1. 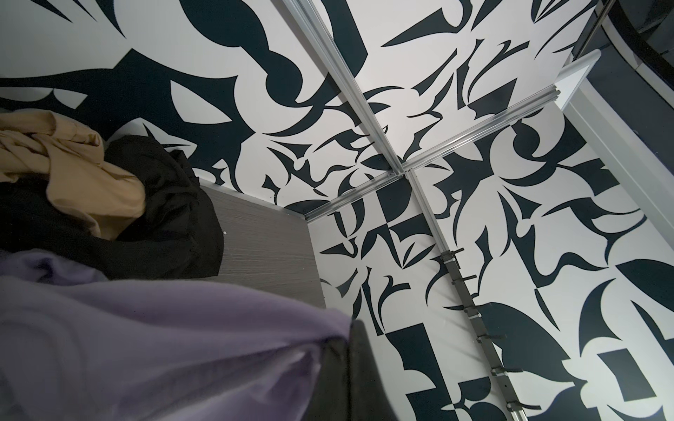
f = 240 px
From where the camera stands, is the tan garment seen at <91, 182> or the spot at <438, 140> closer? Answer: tan garment seen at <91, 182>
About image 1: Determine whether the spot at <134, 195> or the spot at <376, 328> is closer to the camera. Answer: spot at <134, 195>
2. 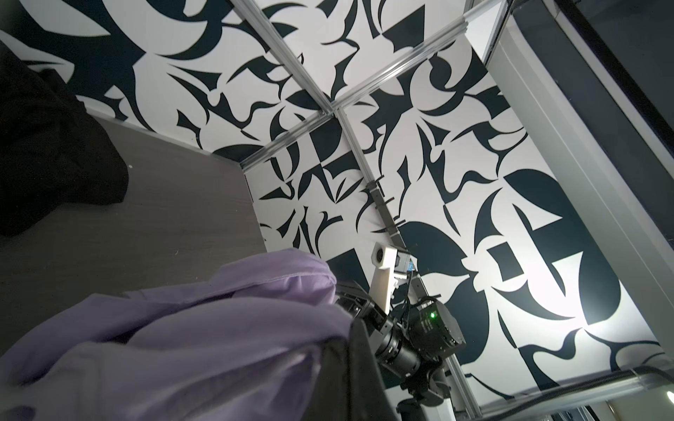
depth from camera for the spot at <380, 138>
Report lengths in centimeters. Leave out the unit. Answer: 85.7
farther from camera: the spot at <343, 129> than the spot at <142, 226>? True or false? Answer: True.
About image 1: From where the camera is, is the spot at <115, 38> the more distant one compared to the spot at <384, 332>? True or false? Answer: False.
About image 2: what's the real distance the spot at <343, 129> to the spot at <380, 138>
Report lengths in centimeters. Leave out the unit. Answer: 14.6
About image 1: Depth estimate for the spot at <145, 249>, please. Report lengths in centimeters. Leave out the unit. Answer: 32.2
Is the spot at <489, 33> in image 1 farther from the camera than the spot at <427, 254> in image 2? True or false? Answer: False.
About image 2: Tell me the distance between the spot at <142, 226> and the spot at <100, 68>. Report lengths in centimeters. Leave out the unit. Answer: 31.0
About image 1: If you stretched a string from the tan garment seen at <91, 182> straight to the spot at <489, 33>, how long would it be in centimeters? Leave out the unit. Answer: 71.9
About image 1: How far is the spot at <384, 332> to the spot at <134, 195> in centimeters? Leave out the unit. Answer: 77.2
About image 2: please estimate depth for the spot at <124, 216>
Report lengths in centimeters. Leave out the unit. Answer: 49.0
